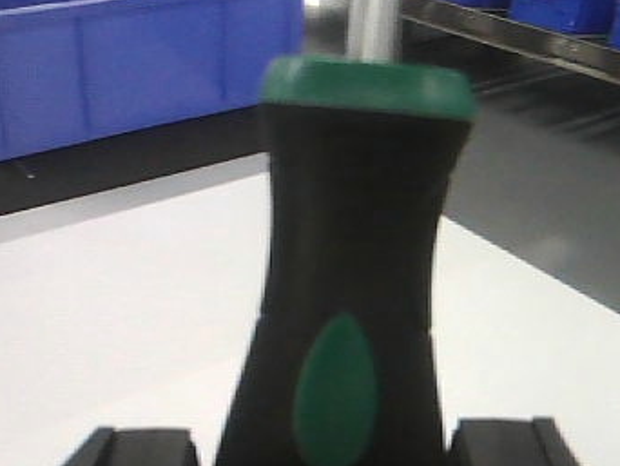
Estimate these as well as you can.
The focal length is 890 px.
Prompt: Would you say point column 521, row 301 lies more than 59 cm from where the camera is? (yes/no)
Response: Yes.

Prompt: Would you say point column 575, row 365 lies more than 30 cm from where the camera is? (yes/no)
Response: Yes.

Prompt: Would you say point column 515, row 457 lies more than 5.8 cm from where the camera is? (yes/no)
Response: Yes.

